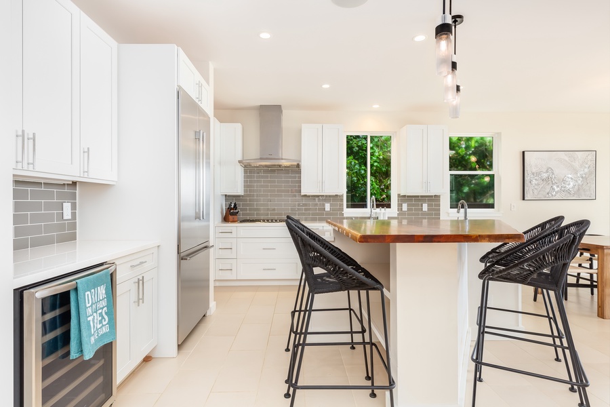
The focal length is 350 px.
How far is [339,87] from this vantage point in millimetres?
4445

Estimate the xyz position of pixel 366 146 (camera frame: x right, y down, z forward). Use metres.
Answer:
(1.02, -0.94, 5.75)

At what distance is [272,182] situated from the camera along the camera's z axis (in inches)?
218

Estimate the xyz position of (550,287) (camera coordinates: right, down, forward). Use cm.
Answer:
(132, 45, 186)

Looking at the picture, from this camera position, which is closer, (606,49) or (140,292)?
(140,292)

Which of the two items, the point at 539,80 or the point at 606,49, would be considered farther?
the point at 539,80

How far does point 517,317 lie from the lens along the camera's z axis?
2.90 metres

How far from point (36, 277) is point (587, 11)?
3850 millimetres

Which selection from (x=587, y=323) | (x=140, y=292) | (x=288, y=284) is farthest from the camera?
(x=288, y=284)

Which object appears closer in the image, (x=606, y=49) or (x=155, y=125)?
(x=155, y=125)

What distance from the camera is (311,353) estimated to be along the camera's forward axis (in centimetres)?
263

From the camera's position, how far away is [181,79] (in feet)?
8.85

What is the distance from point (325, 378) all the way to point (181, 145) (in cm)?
195

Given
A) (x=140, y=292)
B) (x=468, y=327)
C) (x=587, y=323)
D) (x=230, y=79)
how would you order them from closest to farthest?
1. (x=140, y=292)
2. (x=468, y=327)
3. (x=587, y=323)
4. (x=230, y=79)

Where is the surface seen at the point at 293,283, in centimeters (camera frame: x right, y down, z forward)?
(-16, 114, 494)

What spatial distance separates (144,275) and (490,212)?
17.6 feet

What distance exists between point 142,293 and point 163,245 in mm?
402

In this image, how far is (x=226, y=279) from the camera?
484 centimetres

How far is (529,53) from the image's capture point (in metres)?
3.39

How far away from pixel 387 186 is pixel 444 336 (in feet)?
13.7

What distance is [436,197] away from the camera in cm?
570

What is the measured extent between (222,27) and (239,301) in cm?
289

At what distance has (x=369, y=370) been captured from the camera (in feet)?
7.60
